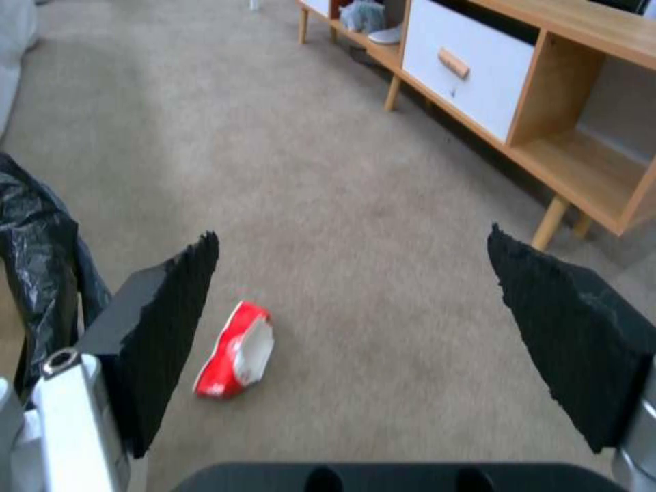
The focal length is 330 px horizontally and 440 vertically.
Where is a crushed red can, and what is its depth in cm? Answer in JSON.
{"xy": [236, 366], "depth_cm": 56.3}
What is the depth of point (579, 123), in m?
0.975
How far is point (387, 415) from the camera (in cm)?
58.2
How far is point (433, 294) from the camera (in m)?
0.762
